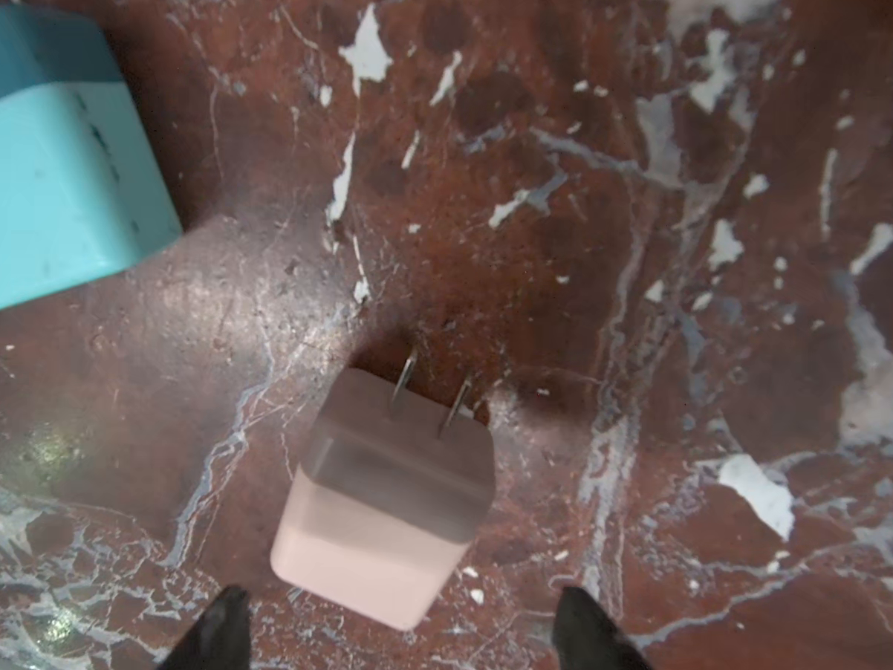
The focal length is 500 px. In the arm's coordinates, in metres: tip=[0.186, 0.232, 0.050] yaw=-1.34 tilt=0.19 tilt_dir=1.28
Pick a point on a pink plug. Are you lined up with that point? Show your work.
Pink plug: at (380, 498)
Spot straight below the gripper: (403, 543)
Gap right in the image ≈ -0.005 m
Gap up in the image ≈ 0.010 m
Image right, in the arm's axes = (cos(yaw), sin(yaw)) = (cos(-1.34), sin(-1.34)) = (0.229, -0.973)
Image up, in the arm's axes = (-sin(yaw), cos(yaw)) = (0.973, 0.229)
Move = gap right × image right + gap up × image up = -0.005 × (0.229, -0.973) + 0.010 × (0.973, 0.229) = (0.009, 0.007) m
Goal = tip + move = (0.186, 0.232) + (0.009, 0.007) = (0.195, 0.239) m
Distance to move = √(0.009² + 0.007²) = 0.011 m
Lined up (within 0.02 m)? 0.011 < 0.02, so yes
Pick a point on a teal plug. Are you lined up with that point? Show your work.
Teal plug: at (18, 158)
Spot straight below the gripper: (403, 543)
Gap right in the image ≈ -0.070 m
Gap up in the image ≈ 0.074 m
Image right, in the arm's axes = (cos(yaw), sin(yaw)) = (cos(-1.34), sin(-1.34)) = (0.229, -0.973)
Image up, in the arm's axes = (-sin(yaw), cos(yaw)) = (0.973, 0.229)
Move = gap right × image right + gap up × image up = -0.070 × (0.229, -0.973) + 0.074 × (0.973, 0.229) = (0.056, 0.085) m
Goal = tip + move = (0.186, 0.232) + (0.056, 0.085) = (0.242, 0.317) m
Distance to move = √(0.056² + 0.085²) = 0.102 m
Lined up (within 0.02 m)? 0.102 ≥ 0.02, so no
